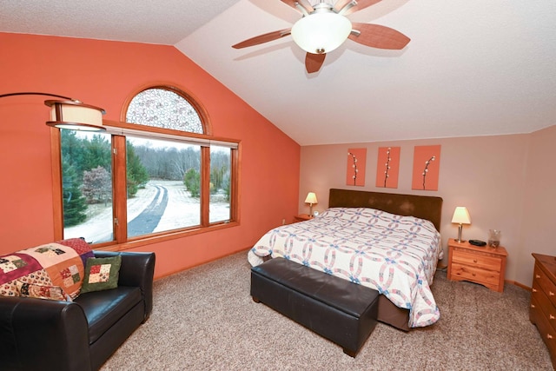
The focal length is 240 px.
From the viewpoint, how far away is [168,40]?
296cm

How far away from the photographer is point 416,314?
217 cm

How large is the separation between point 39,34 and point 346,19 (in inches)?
112

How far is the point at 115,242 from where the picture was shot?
2.93 metres

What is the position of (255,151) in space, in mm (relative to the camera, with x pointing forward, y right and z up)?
(4379, -407, 622)

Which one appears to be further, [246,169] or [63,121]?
[246,169]

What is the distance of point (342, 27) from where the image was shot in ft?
4.28

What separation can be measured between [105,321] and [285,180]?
383 centimetres

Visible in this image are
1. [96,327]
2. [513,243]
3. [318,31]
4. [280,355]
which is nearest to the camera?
[318,31]

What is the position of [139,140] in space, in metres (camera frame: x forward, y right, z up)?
(3.07, -1.79, 0.58)

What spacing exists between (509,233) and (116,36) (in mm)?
5447

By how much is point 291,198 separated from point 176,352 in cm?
375

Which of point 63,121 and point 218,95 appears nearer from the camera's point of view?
point 63,121

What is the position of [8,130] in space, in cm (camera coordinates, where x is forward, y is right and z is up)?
(215, -243, 49)

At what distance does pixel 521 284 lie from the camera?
3139 mm

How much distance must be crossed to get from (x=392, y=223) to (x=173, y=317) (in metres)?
3.21

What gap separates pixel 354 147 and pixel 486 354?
3380 millimetres

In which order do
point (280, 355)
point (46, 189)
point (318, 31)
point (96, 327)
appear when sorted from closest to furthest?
1. point (318, 31)
2. point (96, 327)
3. point (280, 355)
4. point (46, 189)

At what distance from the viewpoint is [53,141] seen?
2.37 meters

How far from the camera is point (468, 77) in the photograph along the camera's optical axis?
246 cm

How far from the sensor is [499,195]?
330 cm

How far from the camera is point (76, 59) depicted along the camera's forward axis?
2.47 meters
